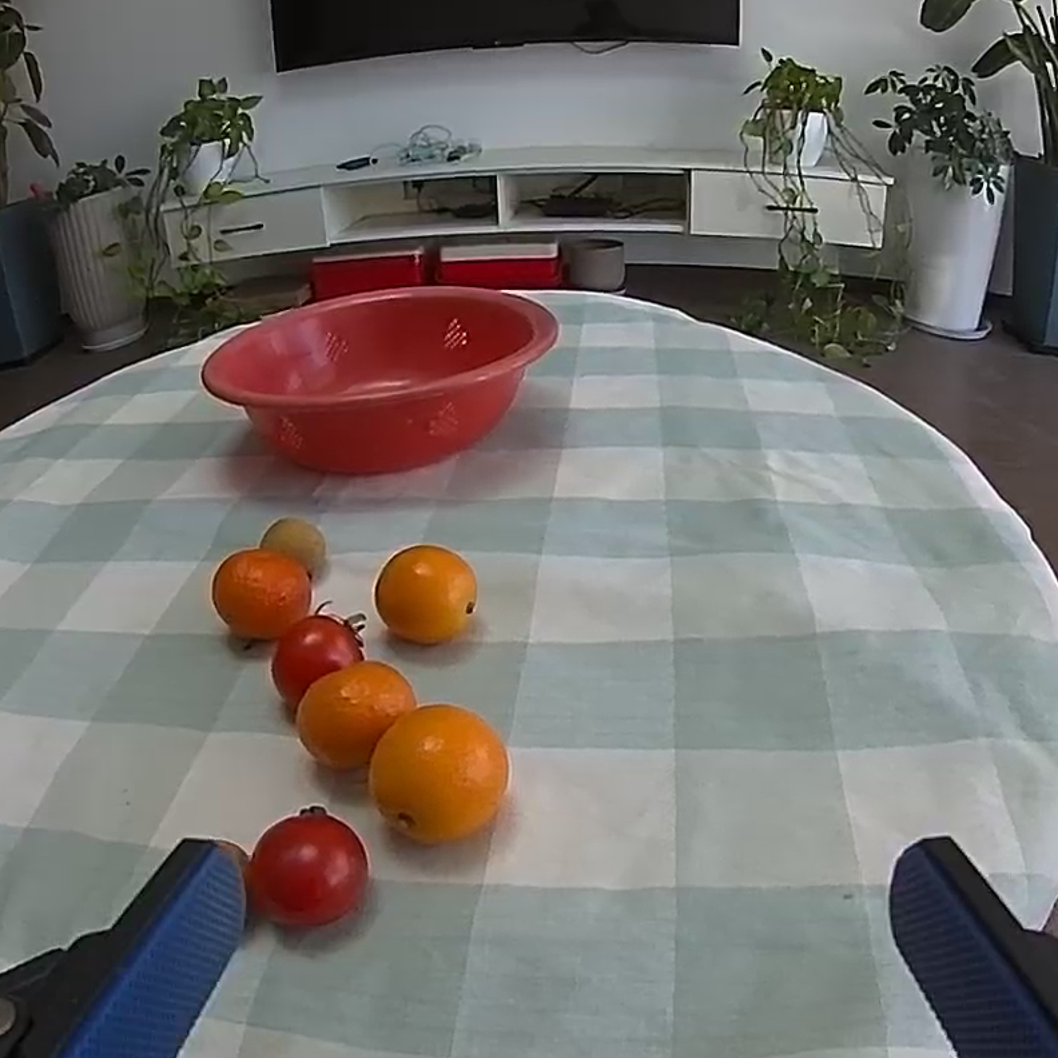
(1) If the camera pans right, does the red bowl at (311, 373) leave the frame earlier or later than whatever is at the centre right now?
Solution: Earlier
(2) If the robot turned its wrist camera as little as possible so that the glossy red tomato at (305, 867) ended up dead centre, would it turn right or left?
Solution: Left
